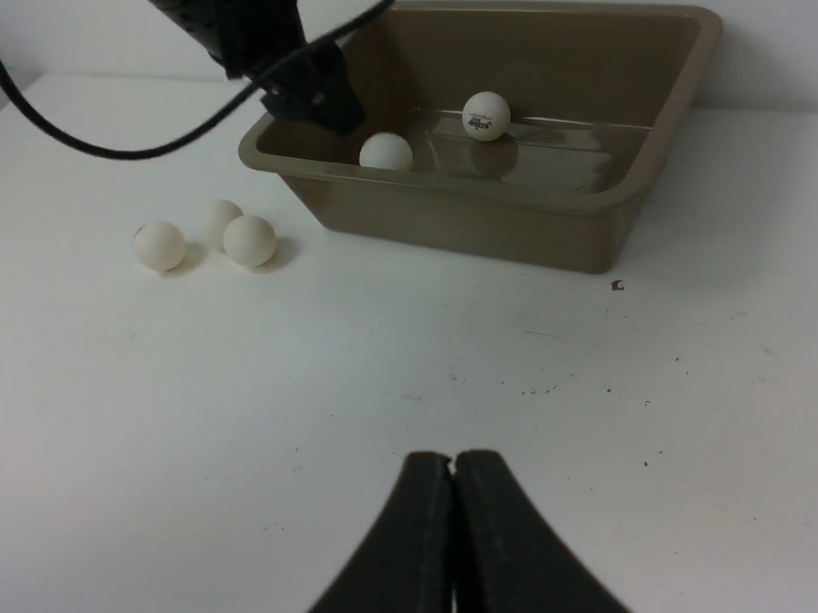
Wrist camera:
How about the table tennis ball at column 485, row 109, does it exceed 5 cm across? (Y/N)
N
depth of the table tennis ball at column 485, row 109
67.5 cm or so.
